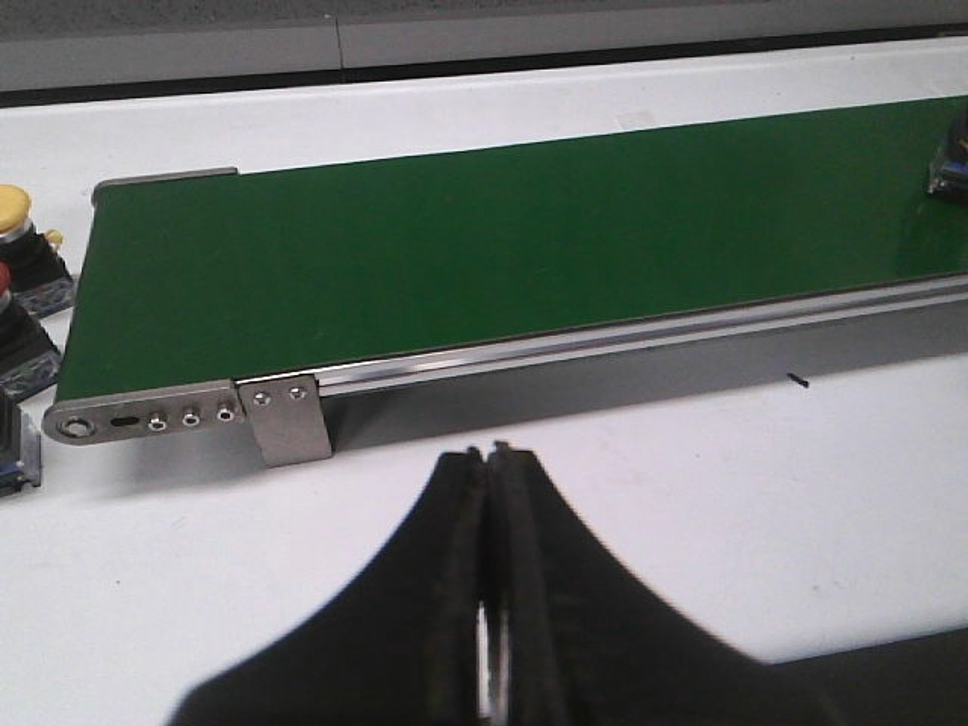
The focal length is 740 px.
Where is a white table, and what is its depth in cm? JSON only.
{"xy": [849, 498], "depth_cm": 37.6}
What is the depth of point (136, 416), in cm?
32.5
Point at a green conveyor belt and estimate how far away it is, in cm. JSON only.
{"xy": [498, 250], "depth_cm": 38.9}
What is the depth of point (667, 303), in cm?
36.5
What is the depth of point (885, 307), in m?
0.387
